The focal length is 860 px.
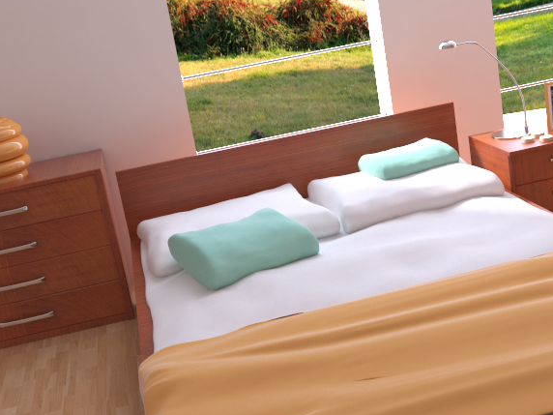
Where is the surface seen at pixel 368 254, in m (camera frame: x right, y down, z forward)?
(0.29, 0.15, 2.70)

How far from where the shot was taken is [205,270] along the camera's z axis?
2662 mm

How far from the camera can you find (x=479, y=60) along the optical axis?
383 cm

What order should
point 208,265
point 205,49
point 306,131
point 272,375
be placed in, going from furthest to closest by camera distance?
point 205,49 → point 306,131 → point 208,265 → point 272,375

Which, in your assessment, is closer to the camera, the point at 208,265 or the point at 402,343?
the point at 402,343

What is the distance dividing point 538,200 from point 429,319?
4.32 feet

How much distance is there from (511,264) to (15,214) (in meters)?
1.83

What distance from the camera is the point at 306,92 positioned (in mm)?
5854

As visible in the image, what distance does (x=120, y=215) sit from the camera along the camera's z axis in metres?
3.69

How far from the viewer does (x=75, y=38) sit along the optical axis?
11.4 feet

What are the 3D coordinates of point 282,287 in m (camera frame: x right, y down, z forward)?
(0.02, 0.24, 2.57)

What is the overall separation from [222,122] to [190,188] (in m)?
2.38

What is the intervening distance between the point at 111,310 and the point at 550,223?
1682mm

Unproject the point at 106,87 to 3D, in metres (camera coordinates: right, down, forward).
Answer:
(-0.71, -0.50, 3.55)

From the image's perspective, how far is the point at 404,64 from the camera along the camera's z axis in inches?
148

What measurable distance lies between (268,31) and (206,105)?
65 cm

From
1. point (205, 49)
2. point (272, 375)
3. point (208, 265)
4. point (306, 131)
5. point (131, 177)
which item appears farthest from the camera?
point (205, 49)

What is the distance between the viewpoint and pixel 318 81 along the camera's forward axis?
19.2 ft

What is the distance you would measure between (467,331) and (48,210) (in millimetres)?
1785

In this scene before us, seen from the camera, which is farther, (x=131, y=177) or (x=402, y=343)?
(x=131, y=177)

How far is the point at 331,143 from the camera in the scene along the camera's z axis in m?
3.53

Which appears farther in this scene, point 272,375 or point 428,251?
point 428,251

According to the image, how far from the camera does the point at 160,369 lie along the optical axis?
2.10 metres
